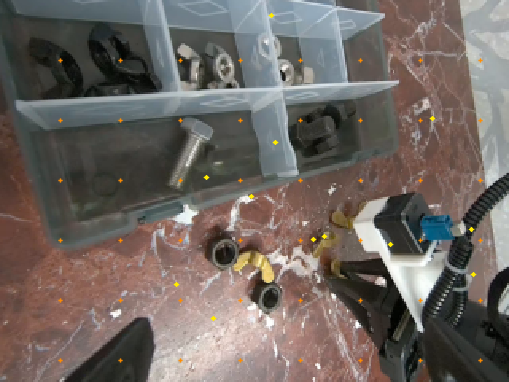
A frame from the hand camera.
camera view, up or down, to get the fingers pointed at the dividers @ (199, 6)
up

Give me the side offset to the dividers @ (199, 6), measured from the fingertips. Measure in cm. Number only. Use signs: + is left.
+6.2

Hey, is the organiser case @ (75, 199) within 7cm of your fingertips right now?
no

